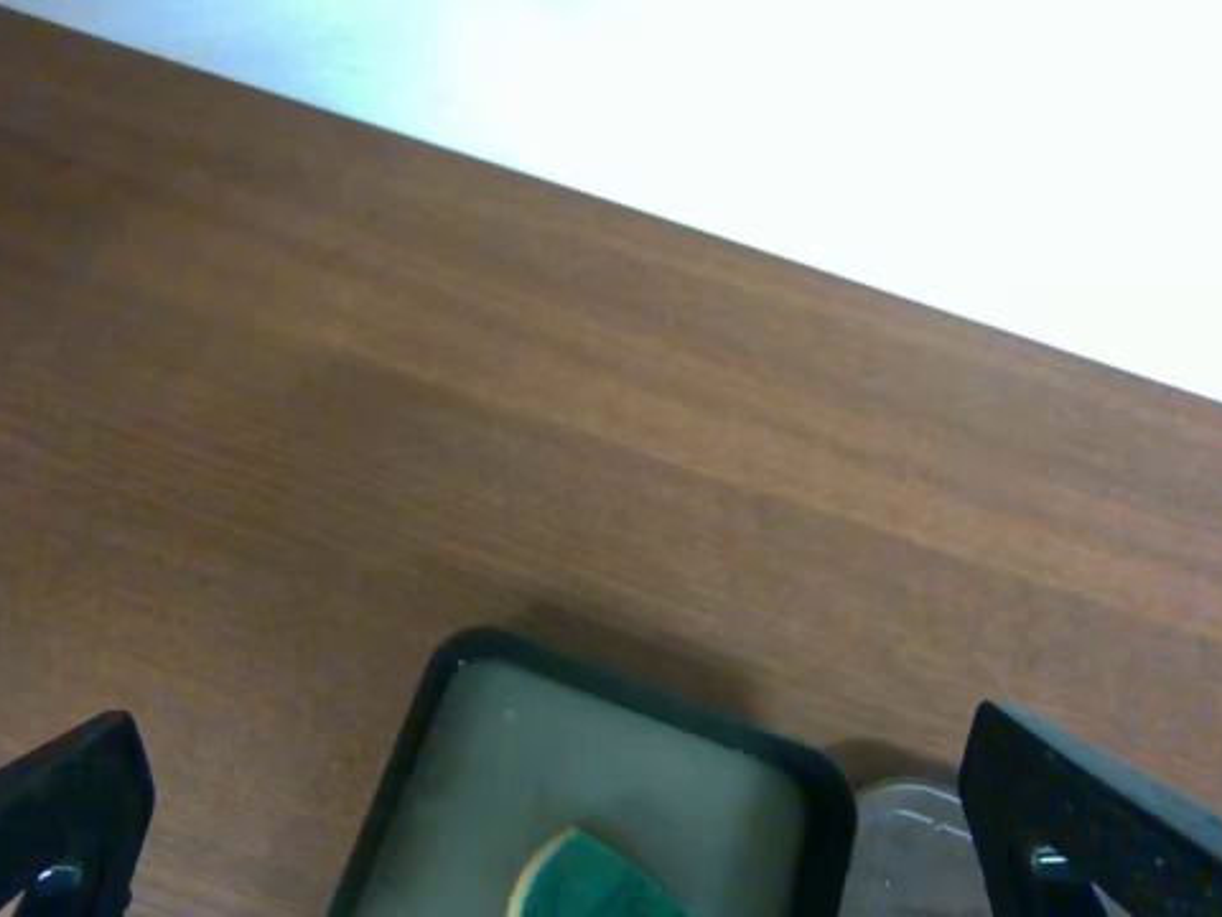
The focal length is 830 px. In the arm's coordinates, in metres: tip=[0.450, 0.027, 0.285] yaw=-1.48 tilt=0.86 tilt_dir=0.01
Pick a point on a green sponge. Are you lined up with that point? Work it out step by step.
Green sponge: at (579, 880)
Going straight down, the gripper lands at: (490, 794)
Error right in the picture ~ 0.036 m
Error up in the picture ~ -0.032 m
Picture right, in the arm's axes = (cos(yaw), sin(yaw)) = (cos(-1.48), sin(-1.48)) = (0.091, -0.996)
Picture up, in the arm's axes = (-sin(yaw), cos(yaw)) = (0.996, 0.091)
Move = error right * picture right + error up * picture up = 0.036 * (0.091, -0.996) + (-0.032) * (0.996, 0.091) = (-0.029, -0.039) m
Goal = tip + move = (0.450, 0.027) + (-0.029, -0.039) = (0.421, -0.012) m
Length of the move = sqrt((-0.029)**2 + (-0.039)**2) = 0.049 m
Lined up (within 0.02 m)? 0.049 >= 0.02, so no
